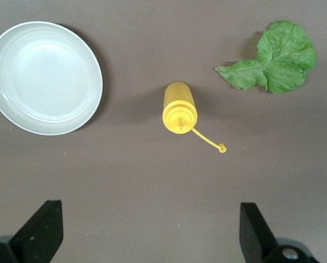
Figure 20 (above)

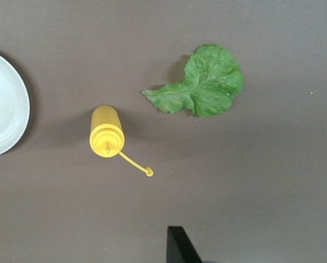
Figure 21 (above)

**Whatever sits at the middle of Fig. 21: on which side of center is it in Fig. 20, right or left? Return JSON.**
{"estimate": "right"}

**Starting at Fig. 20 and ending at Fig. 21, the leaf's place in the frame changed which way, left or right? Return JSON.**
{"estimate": "left"}

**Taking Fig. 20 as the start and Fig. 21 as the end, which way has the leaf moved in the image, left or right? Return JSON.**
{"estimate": "left"}

